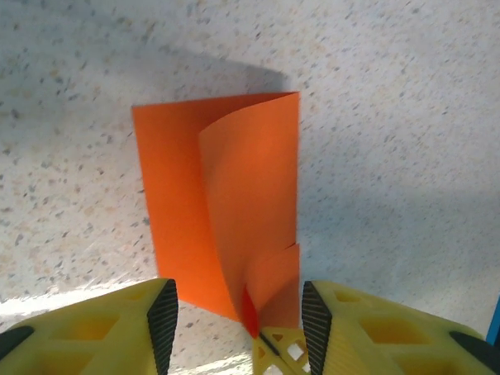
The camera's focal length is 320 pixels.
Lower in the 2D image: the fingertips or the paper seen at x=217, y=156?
the fingertips
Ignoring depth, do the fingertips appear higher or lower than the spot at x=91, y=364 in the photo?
higher
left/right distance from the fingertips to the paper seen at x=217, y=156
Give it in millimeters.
left by 12mm
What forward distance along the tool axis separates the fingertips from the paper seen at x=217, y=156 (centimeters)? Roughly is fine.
about 8cm
